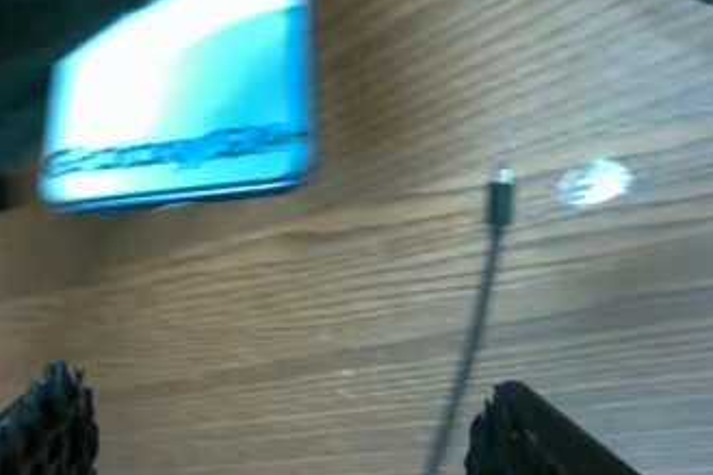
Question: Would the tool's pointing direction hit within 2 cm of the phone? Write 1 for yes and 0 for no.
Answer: 0

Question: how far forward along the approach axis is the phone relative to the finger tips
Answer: about 12.7 cm

